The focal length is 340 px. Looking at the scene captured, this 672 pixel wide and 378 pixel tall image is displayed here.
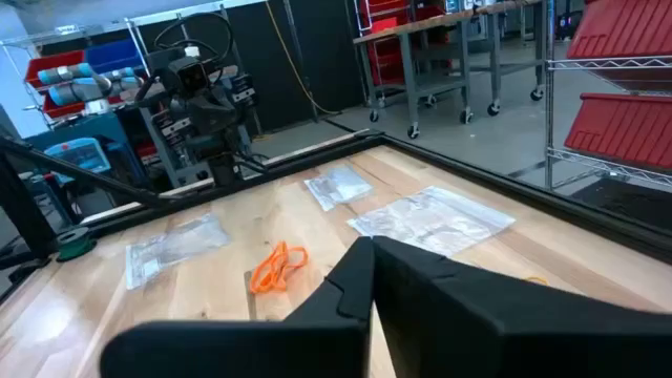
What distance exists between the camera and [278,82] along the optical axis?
13.855ft

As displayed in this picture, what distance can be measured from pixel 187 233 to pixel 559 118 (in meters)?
3.036

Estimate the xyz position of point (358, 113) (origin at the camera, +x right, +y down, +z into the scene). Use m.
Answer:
(0.275, -1.056, 4.608)

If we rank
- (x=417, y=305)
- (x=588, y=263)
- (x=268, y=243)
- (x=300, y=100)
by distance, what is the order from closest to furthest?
(x=417, y=305), (x=588, y=263), (x=268, y=243), (x=300, y=100)

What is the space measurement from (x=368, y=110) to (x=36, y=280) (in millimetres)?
4331

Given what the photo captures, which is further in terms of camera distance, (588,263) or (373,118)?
(373,118)

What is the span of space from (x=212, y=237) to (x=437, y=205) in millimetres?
357

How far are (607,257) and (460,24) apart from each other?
3274mm

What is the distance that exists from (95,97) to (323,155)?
238.3cm

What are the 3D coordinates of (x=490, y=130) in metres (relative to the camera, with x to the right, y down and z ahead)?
(1.300, -0.522, 2.891)

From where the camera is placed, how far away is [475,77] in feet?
13.523

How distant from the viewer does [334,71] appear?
439.6 centimetres

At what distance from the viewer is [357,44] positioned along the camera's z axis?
4292mm

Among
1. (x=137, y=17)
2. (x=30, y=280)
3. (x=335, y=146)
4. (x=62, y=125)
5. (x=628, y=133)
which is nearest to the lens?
(x=30, y=280)

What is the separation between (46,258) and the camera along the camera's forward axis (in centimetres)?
63.2

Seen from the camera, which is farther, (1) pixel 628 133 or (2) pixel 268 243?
(1) pixel 628 133

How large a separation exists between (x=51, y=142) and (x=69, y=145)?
17.2cm

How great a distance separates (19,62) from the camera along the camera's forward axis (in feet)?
10.779

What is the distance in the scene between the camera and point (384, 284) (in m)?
0.085

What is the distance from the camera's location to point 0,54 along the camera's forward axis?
3.192 m

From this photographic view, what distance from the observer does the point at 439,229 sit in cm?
42.6

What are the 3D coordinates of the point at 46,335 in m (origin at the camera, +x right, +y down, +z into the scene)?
(-0.355, 0.174, 0.410)
